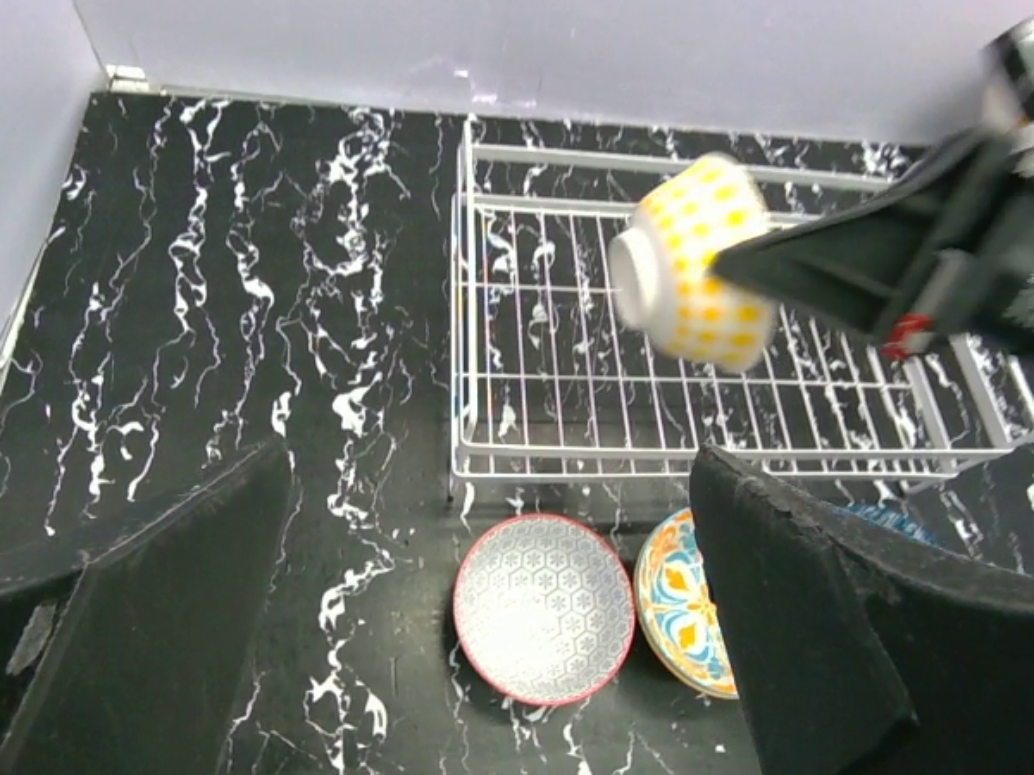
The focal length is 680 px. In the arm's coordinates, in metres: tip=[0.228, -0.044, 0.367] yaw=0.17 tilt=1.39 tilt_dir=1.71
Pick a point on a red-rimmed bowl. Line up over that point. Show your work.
Red-rimmed bowl: at (545, 601)
Where the gripper would land: (404, 652)
Gap right in the image ≈ 0.091 m
Gap up in the image ≈ 0.031 m
Image right, in the arm's axes = (cos(yaw), sin(yaw)) = (cos(0.17), sin(0.17)) = (0.986, 0.169)
Image up, in the arm's axes = (-sin(yaw), cos(yaw)) = (-0.169, 0.986)
Move = gap right × image right + gap up × image up = 0.091 × (0.986, 0.169) + 0.031 × (-0.169, 0.986) = (0.084, 0.046) m
Target = tip + move = (0.228, -0.044) + (0.084, 0.046) = (0.312, 0.002) m
Distance to move = √(0.084² + 0.046²) = 0.096 m
Lined up before moving (within 0.02 m)? 0.096 ≥ 0.02, so no
